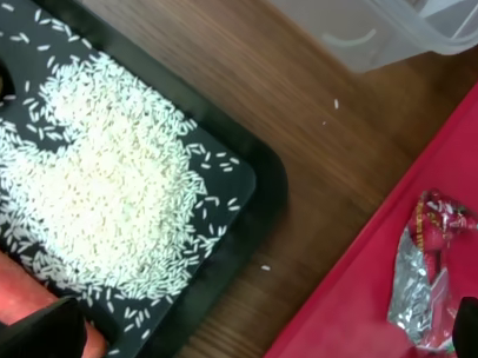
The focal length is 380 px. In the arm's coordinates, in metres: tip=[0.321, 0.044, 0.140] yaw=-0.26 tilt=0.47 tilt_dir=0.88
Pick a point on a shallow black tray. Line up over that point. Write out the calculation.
Shallow black tray: at (237, 169)
Going straight down, the gripper lands at: (221, 228)
Error right in the picture ≈ 0.010 m
Error up in the picture ≈ 0.037 m
Picture right, in the arm's axes = (cos(yaw), sin(yaw)) = (cos(-0.26), sin(-0.26)) = (0.966, -0.257)
Picture up, in the arm's axes = (-sin(yaw), cos(yaw)) = (0.257, 0.966)
Move = error right × picture right + error up × picture up = 0.010 × (0.966, -0.257) + 0.037 × (0.257, 0.966) = (0.019, 0.033) m
New position = tip + move = (0.321, 0.044) + (0.019, 0.033) = (0.340, 0.077) m
Distance to move = √(0.019² + 0.033²) = 0.038 m
Lined up before moving (within 0.02 m)? 0.038 ≥ 0.02, so no
